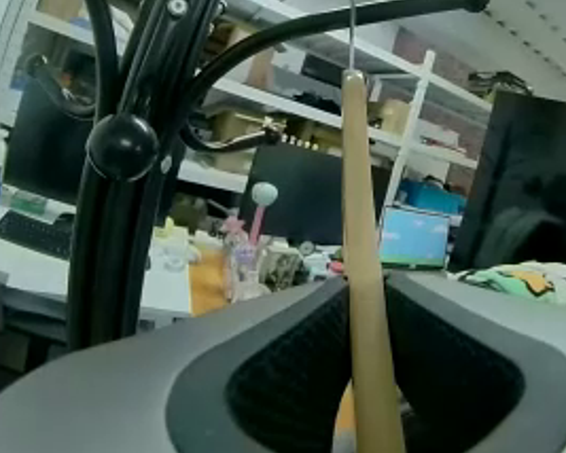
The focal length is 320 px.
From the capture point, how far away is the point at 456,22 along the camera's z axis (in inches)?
85.24

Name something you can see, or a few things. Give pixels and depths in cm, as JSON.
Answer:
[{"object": "coat rack", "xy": [155, 60], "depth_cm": 18.2}, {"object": "wooden bar", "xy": [372, 377], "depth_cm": 9.7}]

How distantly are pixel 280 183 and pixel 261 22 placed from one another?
3.324 ft

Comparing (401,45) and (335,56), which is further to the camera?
(401,45)

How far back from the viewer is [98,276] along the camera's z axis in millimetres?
232

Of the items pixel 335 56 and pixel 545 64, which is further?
pixel 545 64

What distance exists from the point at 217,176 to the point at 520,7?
2.852 meters

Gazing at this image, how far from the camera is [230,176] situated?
5.127 feet

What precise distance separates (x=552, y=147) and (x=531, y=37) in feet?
8.826

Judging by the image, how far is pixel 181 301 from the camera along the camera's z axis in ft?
3.485

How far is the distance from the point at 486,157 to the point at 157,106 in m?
1.120

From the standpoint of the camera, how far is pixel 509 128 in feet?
2.938

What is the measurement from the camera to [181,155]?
119.0 cm

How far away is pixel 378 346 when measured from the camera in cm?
10.1

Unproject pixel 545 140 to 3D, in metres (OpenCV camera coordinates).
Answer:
(0.873, -0.229, 0.819)

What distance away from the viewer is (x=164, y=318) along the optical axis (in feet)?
3.380

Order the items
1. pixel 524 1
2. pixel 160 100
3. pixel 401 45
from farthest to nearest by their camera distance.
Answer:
pixel 401 45 > pixel 524 1 > pixel 160 100

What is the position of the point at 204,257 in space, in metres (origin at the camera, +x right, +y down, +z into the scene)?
(-0.309, 0.127, 1.358)
